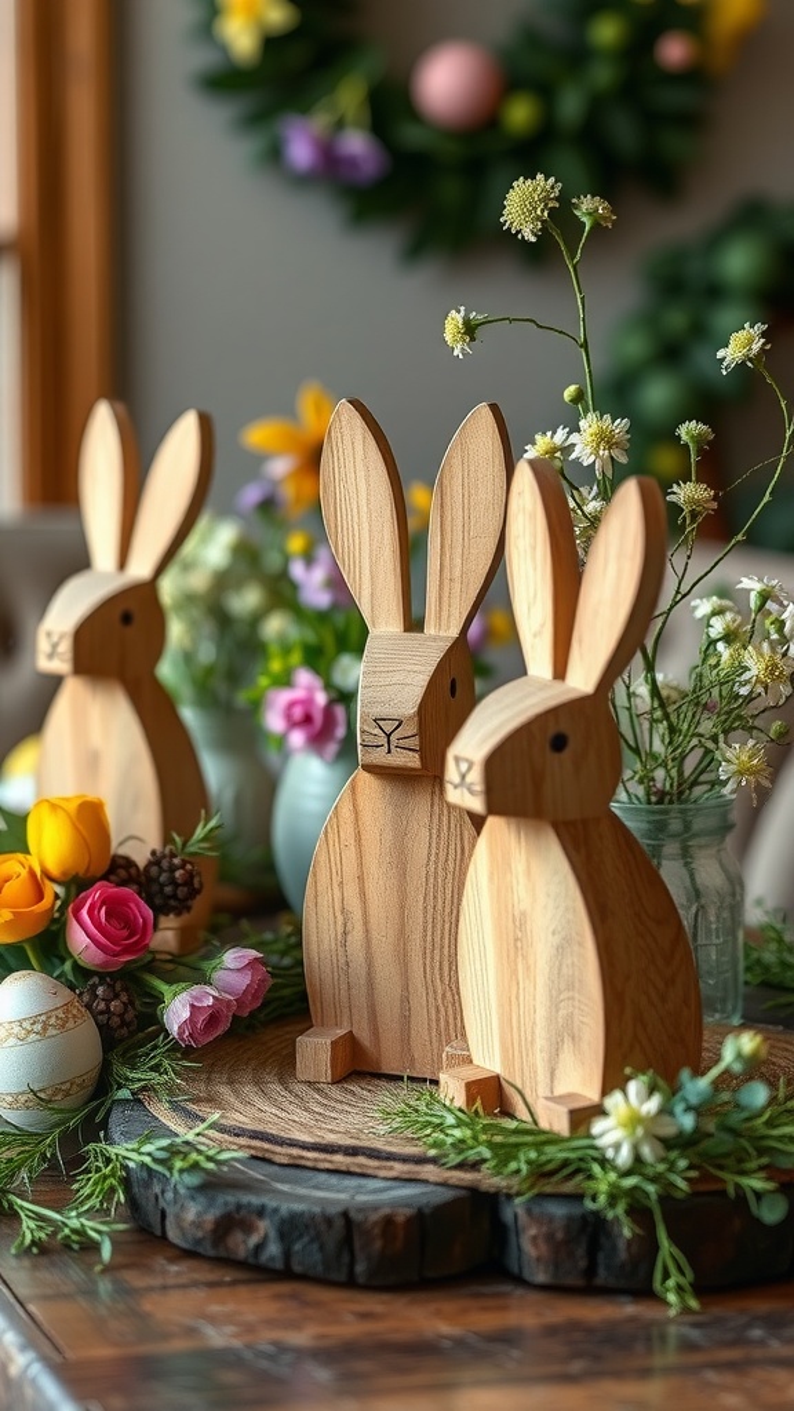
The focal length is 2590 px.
<question>What is the Euclidean distance between the tall wooden bunny @ (x=561, y=832) and the glass mason jar @ (x=699, y=889)?</question>
<answer>172mm</answer>
<question>Is it more than 400mm from the camera to the tall wooden bunny @ (x=561, y=832)? True or false?</question>
<answer>true</answer>
<question>distance from camera to the bouquet of wildflowers @ (x=736, y=623)?</question>
<answer>1018mm</answer>
<question>Hey, which is nearer the camera, point (x=204, y=695) or point (x=44, y=1109)?</question>
<answer>point (x=44, y=1109)</answer>
<question>Is point (x=306, y=1080) nearer the camera than point (x=102, y=507), or is it the reverse?</question>
<answer>point (x=306, y=1080)</answer>
<question>please estimate depth for the wooden bunny figurine @ (x=399, y=758)</question>
<answer>980mm</answer>
<question>Depth estimate for the glass mason jar, please.</question>
<answer>1073mm</answer>
<question>What's the 3D distance the wooden bunny figurine @ (x=399, y=758) to the bouquet of wildflowers @ (x=736, y=623)?</question>
<answer>148mm</answer>
